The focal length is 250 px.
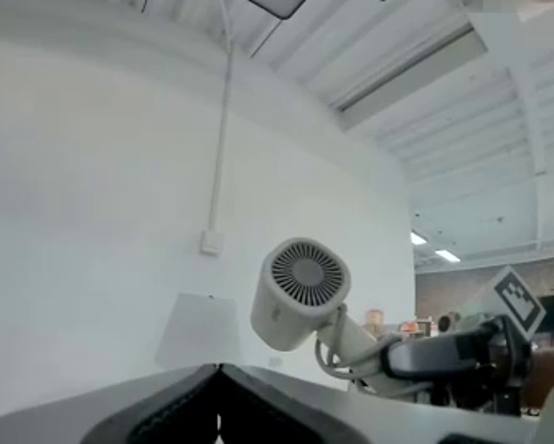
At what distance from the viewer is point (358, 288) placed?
154.9cm

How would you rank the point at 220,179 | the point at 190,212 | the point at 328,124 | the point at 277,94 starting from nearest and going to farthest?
the point at 190,212 → the point at 220,179 → the point at 277,94 → the point at 328,124

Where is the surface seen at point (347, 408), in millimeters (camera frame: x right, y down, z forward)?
(25, 59, 70)

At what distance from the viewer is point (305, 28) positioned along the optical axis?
1349 mm

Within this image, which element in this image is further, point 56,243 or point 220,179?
point 220,179

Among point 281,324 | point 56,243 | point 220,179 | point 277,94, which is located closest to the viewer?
point 281,324

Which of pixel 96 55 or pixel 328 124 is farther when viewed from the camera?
pixel 328 124

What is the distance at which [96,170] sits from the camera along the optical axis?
77.8 centimetres

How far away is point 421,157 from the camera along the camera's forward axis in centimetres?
240.6

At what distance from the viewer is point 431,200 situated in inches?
123.55

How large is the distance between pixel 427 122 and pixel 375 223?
39.75 inches

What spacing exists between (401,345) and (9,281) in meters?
1.01

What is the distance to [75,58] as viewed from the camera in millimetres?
803

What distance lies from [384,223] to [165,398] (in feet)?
6.80

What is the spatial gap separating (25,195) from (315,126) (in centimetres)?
167.1

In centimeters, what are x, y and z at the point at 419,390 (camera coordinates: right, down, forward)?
(11.6, 12.4, 16.2)

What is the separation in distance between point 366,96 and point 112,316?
2098mm

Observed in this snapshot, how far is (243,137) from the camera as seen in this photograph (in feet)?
4.16

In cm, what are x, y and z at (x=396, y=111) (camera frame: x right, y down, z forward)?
(94.6, -85.2, 186.8)

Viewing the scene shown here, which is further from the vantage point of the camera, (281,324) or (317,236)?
(317,236)

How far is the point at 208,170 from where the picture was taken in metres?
1.09

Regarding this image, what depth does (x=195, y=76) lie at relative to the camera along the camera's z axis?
3.897 feet

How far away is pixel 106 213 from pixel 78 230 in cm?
11.9
